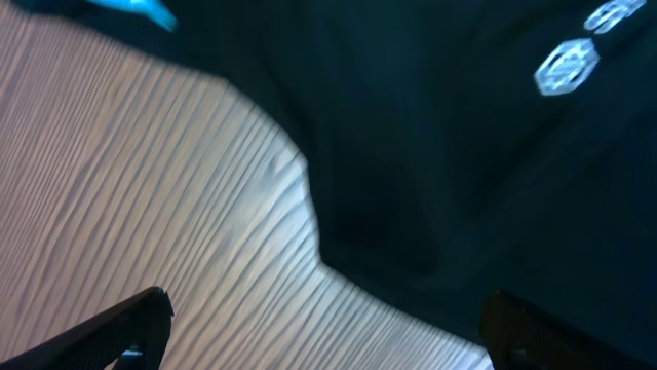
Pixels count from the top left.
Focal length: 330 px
[request] After a 7 cm push forward along its pointing axis, is the end effector still shy of the small white logo at pixel (565, 71)? (yes/no)
[reply] Yes.
[request] After a 6 cm push forward along its pointing axis, is the end effector still shy of the black fabric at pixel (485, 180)? (yes/no)
[reply] Yes.
[request] How much left-right adjustment before the fingers are lined up with the small white logo at pixel (565, 71)? Reply in plain English.
[reply] For the small white logo at pixel (565, 71): 12 cm to the right.
[request] The gripper must shift which way to line up with the black fabric, left or right? Tell me briefly.
[reply] Hmm, right.
